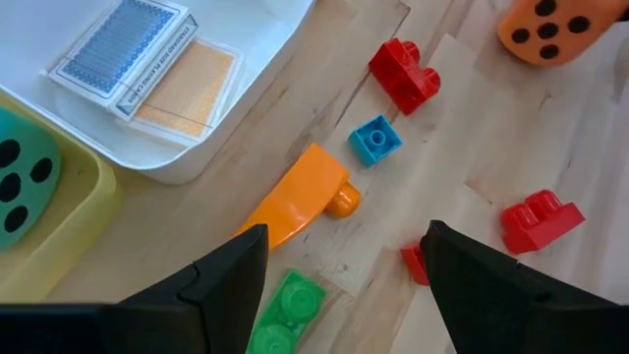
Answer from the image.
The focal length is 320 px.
Prompt: When the teal die at (29, 148) is dragged toward the photo's centre, which side of it trails, right or left?
Response: left

Prompt: Panning a tight window horizontally from the orange block at (313, 190) toward the teal die at (29, 148): is that a pan to the left or right?
Response: left

